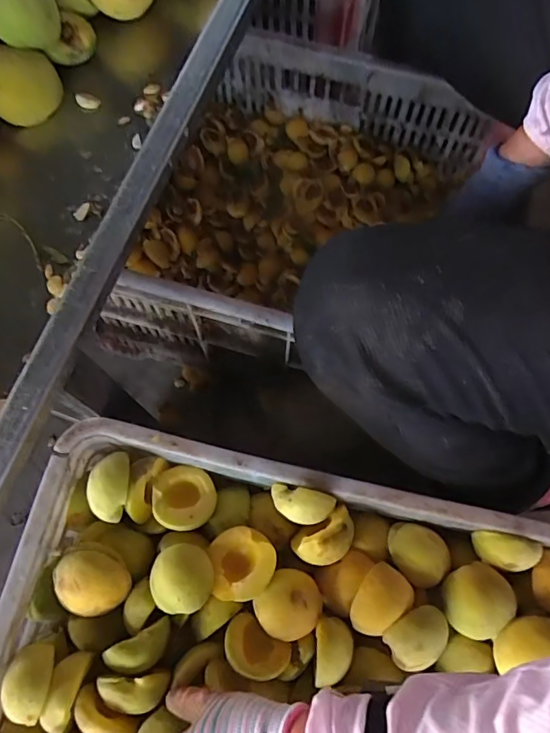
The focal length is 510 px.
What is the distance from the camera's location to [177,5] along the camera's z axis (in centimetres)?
51.2

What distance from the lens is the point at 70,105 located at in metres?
0.455

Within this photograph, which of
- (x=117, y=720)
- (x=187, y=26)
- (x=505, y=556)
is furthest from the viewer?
(x=187, y=26)

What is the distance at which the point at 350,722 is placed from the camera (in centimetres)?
31.7

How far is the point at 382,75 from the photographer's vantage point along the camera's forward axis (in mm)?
638

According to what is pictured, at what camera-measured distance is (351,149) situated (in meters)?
0.690

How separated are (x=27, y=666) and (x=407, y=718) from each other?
12.36 inches

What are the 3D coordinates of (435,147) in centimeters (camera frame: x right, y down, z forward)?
(21.1, -28.5, 70.2)

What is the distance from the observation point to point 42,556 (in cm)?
45.3

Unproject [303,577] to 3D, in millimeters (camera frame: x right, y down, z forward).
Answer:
(27, 199, 467)

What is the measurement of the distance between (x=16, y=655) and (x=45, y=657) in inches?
0.95

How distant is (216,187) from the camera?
0.703 meters

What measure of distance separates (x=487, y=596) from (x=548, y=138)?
0.388 meters

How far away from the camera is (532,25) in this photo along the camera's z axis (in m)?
1.187

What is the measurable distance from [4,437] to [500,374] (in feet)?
1.026

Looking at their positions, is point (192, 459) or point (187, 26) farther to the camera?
point (187, 26)

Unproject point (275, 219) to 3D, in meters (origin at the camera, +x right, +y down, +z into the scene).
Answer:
(0.001, -0.188, 0.685)

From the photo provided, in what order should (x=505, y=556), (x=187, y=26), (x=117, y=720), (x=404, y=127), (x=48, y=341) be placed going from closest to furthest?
(x=48, y=341) < (x=117, y=720) < (x=505, y=556) < (x=187, y=26) < (x=404, y=127)

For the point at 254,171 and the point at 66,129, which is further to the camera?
the point at 254,171

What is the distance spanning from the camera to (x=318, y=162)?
0.703 m

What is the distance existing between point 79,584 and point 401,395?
0.320m

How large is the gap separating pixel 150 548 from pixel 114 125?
0.383m
